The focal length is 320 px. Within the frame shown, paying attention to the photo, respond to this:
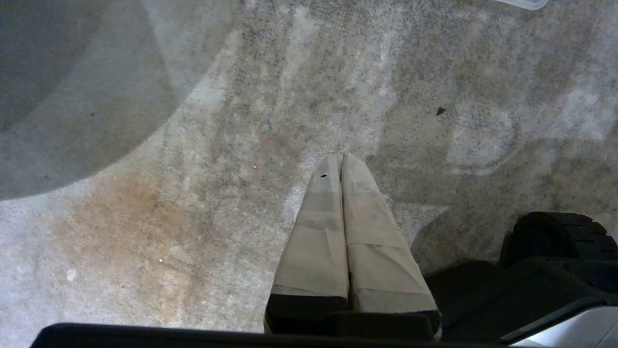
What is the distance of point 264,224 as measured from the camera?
1.697 ft

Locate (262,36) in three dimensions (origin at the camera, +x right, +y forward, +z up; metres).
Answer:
(-0.066, 0.442, 0.194)

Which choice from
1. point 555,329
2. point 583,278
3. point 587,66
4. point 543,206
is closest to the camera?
point 555,329

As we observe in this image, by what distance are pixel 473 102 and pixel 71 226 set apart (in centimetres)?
68.4

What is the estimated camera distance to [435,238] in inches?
20.11

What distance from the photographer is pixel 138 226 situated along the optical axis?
20.86 inches

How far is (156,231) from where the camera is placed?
530mm

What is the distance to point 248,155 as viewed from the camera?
1.600 ft

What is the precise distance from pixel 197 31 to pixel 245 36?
0.07 meters

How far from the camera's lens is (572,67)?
0.43m

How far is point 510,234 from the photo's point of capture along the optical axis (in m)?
0.50

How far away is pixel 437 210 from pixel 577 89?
257 mm

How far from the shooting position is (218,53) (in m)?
0.45

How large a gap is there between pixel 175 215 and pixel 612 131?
68.1cm

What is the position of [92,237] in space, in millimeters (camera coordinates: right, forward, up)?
(-379, 541, -110)

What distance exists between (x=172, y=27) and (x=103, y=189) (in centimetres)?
28.6

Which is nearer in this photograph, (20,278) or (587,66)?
(587,66)

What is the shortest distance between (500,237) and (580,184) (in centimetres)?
13.9

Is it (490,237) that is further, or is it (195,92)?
(490,237)

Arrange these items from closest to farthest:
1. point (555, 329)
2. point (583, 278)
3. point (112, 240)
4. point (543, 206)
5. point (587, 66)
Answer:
1. point (555, 329)
2. point (583, 278)
3. point (587, 66)
4. point (543, 206)
5. point (112, 240)

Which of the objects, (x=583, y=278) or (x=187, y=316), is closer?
(x=583, y=278)

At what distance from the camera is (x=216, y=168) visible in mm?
495

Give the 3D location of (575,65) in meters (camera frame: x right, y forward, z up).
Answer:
(0.370, 0.434, 0.150)
